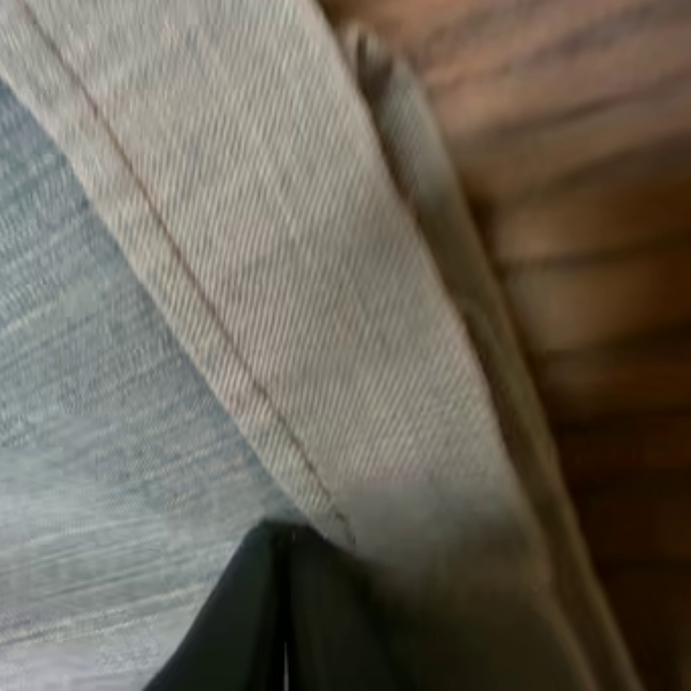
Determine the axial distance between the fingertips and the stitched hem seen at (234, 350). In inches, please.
0.4 in.
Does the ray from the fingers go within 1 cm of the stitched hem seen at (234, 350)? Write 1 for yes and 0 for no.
0
